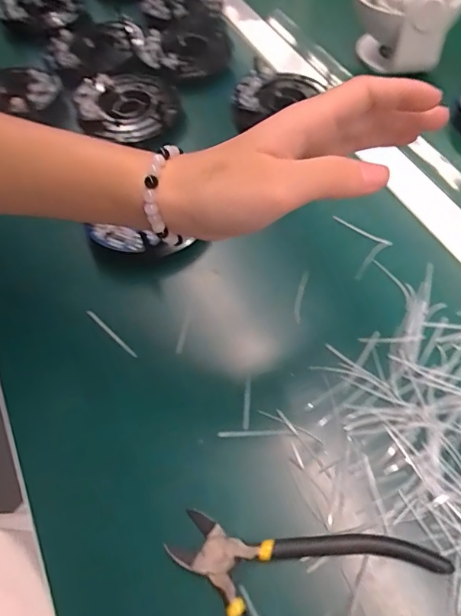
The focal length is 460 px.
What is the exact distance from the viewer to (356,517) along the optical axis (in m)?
0.27

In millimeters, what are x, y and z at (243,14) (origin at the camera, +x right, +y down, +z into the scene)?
(25, -454, 682)

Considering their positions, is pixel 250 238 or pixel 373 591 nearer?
pixel 373 591

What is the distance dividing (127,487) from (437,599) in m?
0.20

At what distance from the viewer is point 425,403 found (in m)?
0.30

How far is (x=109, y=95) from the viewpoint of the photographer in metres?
0.47

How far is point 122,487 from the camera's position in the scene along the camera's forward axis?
33.3 centimetres

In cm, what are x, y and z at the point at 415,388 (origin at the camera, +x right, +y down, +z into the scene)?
(12.8, 5.4, 30.3)

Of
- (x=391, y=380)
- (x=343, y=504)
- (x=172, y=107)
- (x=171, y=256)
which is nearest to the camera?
(x=343, y=504)

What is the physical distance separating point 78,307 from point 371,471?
24.9 centimetres

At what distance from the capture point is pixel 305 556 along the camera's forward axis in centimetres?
26.5

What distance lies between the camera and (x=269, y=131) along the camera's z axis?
19.4 centimetres

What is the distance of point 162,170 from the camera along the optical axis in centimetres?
20.5

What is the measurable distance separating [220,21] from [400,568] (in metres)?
0.56

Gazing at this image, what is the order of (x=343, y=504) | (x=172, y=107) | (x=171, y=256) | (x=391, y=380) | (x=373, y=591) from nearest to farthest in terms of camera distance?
(x=373, y=591)
(x=343, y=504)
(x=391, y=380)
(x=171, y=256)
(x=172, y=107)

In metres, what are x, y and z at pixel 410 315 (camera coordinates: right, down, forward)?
(0.138, 0.005, 0.332)

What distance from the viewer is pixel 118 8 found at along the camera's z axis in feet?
1.91

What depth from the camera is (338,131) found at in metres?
0.21

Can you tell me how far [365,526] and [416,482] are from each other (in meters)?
0.04

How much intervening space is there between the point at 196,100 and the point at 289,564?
1.383 feet

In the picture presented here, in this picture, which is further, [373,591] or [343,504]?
[343,504]

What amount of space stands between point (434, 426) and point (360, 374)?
0.188 ft
